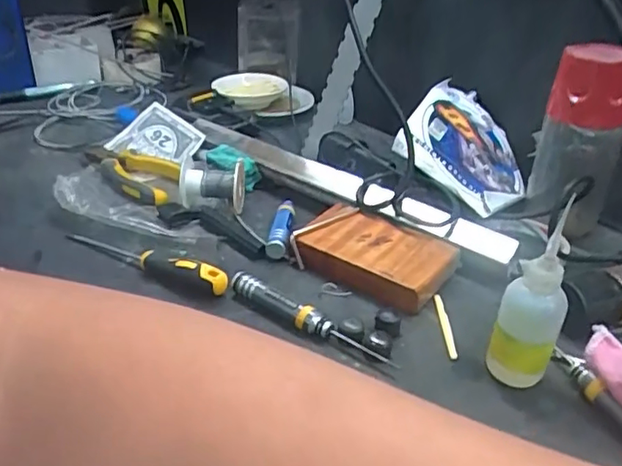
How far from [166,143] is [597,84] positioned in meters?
0.441

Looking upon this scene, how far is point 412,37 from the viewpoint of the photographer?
73.0cm

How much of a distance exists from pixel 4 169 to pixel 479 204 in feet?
1.680

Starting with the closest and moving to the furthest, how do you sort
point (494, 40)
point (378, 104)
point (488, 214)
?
point (488, 214)
point (494, 40)
point (378, 104)

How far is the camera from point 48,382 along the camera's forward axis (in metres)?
0.172

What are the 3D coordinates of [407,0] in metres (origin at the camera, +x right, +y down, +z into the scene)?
(0.109, -0.264, 0.662)

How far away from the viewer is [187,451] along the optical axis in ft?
0.547

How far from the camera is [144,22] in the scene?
3.036 ft

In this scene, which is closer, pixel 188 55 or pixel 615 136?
pixel 615 136

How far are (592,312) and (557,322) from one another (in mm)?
76

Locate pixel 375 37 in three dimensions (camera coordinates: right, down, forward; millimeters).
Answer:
(72, -221, 656)

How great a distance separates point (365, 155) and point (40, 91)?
0.561 m

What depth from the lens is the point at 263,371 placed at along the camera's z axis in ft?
0.592

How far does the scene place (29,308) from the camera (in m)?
0.191

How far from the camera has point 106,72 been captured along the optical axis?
91.5 centimetres

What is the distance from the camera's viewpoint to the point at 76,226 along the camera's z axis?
1.779ft

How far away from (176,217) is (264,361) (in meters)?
0.363

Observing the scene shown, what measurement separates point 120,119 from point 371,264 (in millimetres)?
446

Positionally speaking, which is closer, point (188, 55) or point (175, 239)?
point (175, 239)

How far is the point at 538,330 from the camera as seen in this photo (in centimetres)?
36.6

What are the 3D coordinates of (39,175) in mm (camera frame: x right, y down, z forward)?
(-297, -63, 619)

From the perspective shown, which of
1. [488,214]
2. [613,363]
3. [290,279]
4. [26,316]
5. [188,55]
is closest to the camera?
[26,316]

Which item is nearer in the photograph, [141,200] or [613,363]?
[613,363]
